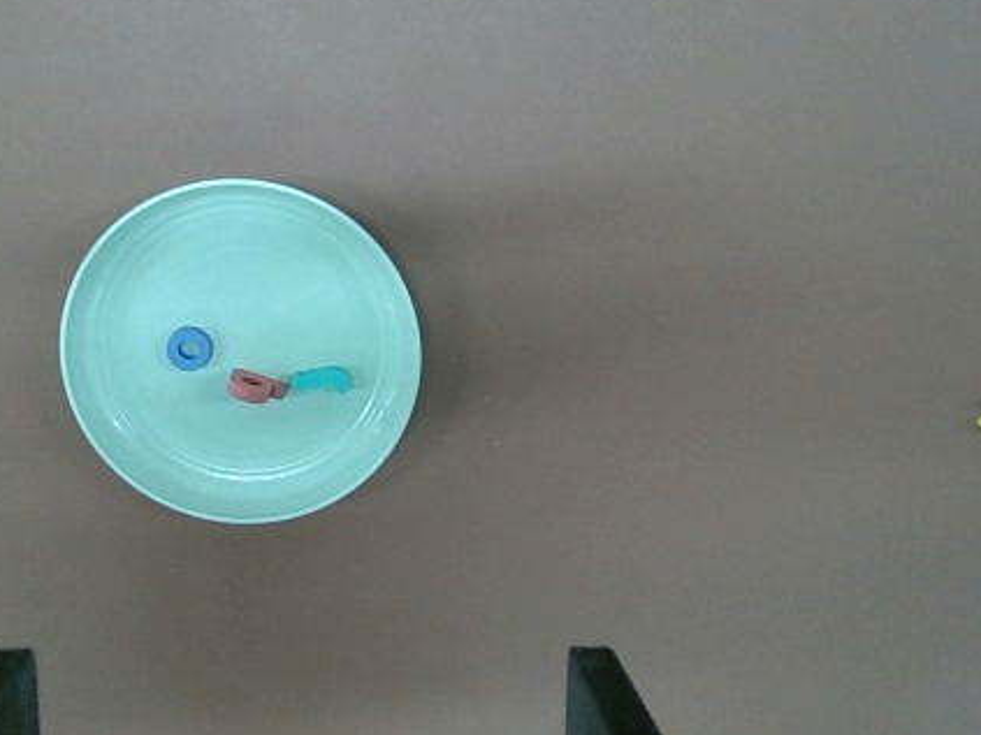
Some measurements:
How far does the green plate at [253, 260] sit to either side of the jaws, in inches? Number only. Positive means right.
-2.0

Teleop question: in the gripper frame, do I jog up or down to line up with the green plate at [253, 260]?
up

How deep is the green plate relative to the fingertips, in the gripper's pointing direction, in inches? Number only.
13.5

